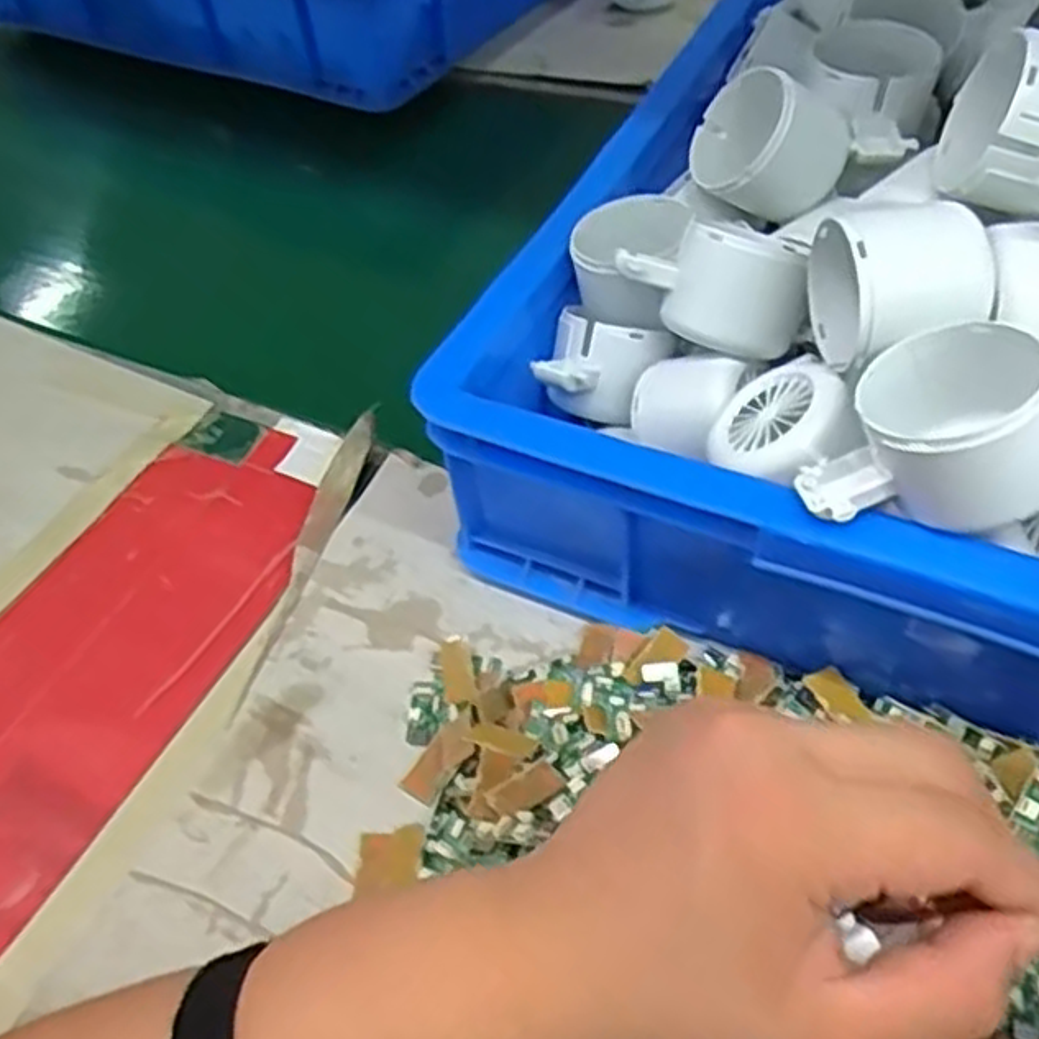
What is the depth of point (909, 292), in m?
0.335
